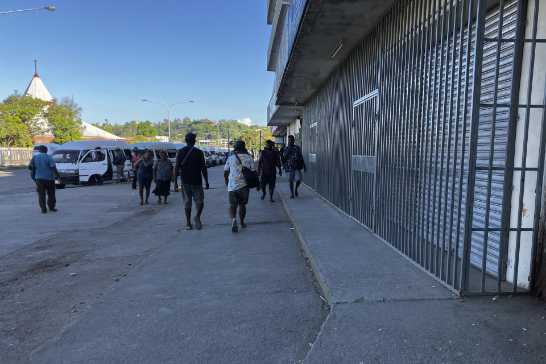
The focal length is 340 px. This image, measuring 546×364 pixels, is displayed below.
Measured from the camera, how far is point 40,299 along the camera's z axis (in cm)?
373

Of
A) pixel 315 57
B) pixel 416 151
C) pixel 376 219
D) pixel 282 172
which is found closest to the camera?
pixel 416 151

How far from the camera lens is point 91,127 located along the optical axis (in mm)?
61781

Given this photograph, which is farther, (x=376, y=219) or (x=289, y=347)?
(x=376, y=219)

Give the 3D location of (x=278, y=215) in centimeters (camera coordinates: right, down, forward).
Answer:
(14, 79, 805)

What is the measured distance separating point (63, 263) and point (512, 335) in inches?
216

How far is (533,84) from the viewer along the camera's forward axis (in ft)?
10.0

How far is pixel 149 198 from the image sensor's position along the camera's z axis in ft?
38.1

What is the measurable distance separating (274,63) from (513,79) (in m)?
20.8

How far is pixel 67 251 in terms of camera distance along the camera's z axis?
5.61 m

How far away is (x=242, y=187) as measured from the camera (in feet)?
20.6

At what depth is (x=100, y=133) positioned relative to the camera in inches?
2436

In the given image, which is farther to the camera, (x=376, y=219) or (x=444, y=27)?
(x=376, y=219)

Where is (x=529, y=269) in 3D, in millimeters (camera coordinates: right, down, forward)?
(2403, 822, 3158)

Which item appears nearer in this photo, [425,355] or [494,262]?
[425,355]

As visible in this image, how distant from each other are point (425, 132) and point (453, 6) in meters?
1.30

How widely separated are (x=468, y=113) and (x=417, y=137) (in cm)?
63

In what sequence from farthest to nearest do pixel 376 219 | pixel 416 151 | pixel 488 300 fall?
pixel 376 219
pixel 416 151
pixel 488 300

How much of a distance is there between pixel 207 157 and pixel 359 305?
35893mm

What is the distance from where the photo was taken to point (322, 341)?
256 cm

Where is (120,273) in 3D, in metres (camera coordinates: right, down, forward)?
(-2.03, 1.22, 4.50)

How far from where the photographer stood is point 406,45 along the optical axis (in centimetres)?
439

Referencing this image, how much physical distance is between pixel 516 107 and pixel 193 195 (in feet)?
17.4
